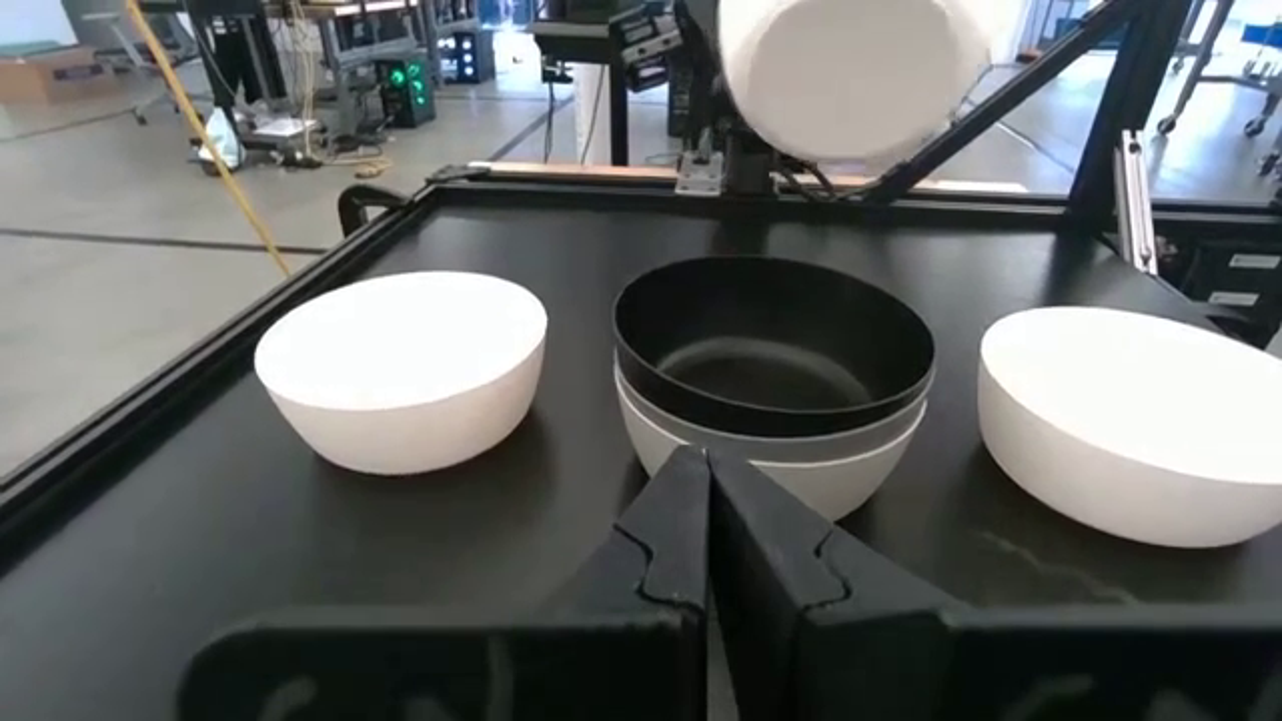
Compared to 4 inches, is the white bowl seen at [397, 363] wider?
Yes
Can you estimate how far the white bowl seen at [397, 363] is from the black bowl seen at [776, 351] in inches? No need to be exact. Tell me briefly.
About 10 inches.
